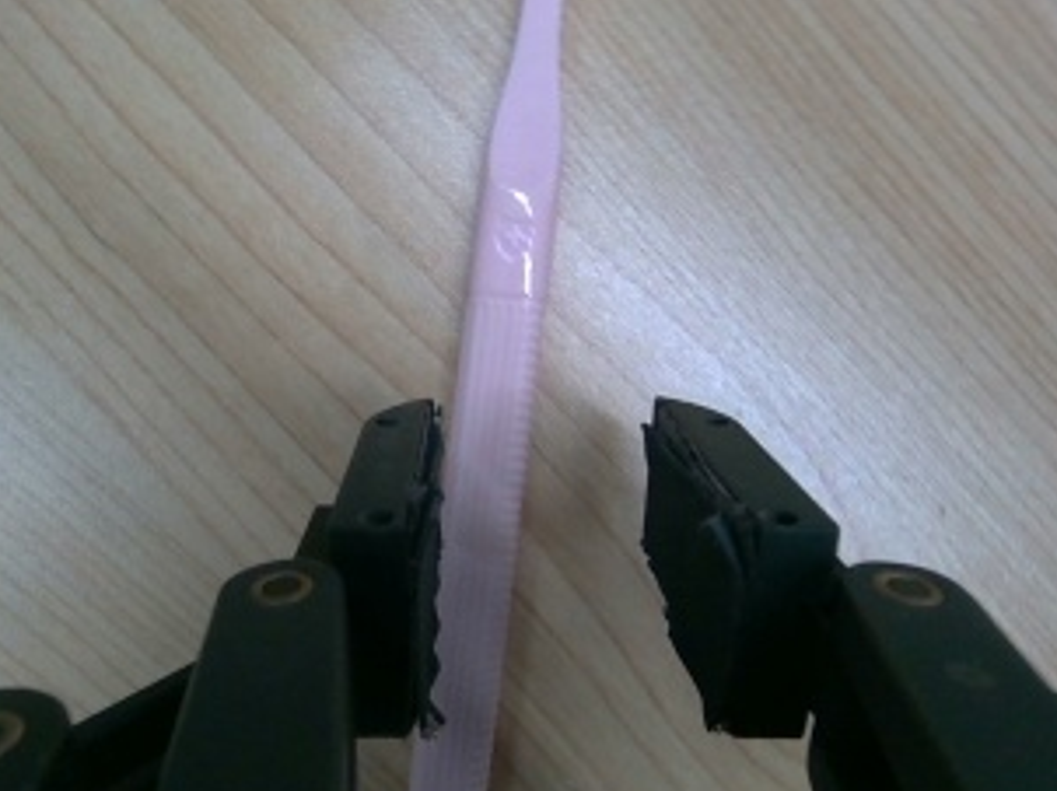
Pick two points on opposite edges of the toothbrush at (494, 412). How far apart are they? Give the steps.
Actual size ≈ 1.3 cm
Endpoints: (452, 407), (528, 416)
Size in the image = √((528 - 452)² + (416 - 407)²) = 77 px
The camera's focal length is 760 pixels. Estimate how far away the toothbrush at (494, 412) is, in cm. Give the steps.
Depth = focal length · actual size / size in the image = 760 · 1.3 / 77 = 12.8 cm
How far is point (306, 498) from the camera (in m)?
0.127
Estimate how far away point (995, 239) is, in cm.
12.4
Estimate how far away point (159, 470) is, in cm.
12.8
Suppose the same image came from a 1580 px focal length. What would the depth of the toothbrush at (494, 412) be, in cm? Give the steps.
Depth = focal length · actual size / size in the image = 1580 · 1.3 / 77 = 26.7 cm
